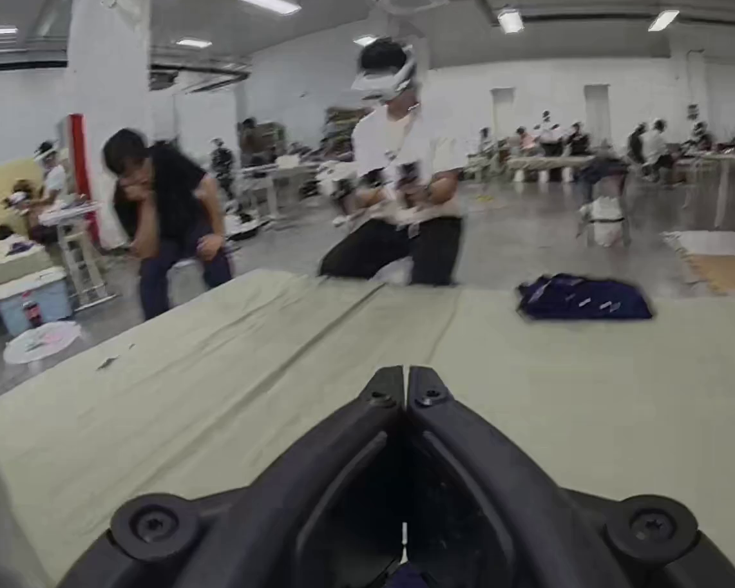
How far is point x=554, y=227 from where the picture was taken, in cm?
approximately 339.4 cm
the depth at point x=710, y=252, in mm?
approximately 2044 mm
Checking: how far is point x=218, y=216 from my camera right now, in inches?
approximately 62.3 in
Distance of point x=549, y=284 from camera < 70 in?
yes
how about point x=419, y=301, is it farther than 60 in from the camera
no
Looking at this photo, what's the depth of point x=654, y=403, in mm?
approximately 481 mm
